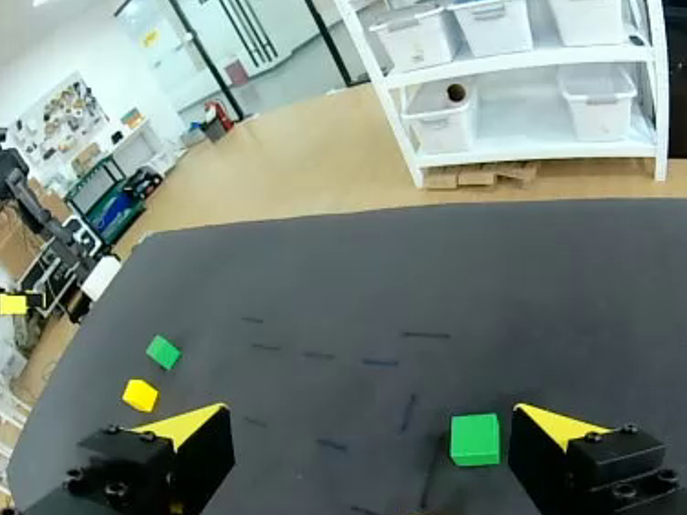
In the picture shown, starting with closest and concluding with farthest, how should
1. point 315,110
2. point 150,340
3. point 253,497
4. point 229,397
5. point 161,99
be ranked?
point 253,497
point 229,397
point 150,340
point 315,110
point 161,99

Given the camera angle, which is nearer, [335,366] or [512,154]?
[335,366]

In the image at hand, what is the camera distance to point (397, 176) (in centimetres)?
192.6

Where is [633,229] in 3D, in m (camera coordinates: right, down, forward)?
(0.280, -0.032, 0.299)

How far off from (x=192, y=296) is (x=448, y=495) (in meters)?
0.468

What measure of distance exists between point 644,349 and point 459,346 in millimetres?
157

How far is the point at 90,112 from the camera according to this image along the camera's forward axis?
3053mm

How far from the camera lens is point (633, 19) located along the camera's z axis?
3.166ft

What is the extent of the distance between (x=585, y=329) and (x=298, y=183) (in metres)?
2.196

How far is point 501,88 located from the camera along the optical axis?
1684mm

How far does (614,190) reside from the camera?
1.220 meters

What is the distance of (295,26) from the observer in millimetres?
3026

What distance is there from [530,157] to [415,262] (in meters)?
1.254

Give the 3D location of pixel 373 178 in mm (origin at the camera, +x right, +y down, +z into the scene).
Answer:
(154, -420, 2009)

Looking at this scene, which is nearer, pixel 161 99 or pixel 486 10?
pixel 486 10

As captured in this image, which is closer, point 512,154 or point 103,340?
point 103,340

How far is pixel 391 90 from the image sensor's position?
1482mm

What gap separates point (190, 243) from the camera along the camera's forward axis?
70.1 centimetres

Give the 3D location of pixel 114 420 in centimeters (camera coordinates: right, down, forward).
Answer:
(-33.3, 22.4, 44.4)

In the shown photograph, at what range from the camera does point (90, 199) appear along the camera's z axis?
3.101 metres

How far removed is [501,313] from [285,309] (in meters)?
0.244

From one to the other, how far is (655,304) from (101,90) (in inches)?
172.24

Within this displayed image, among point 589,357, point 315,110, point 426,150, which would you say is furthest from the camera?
point 315,110
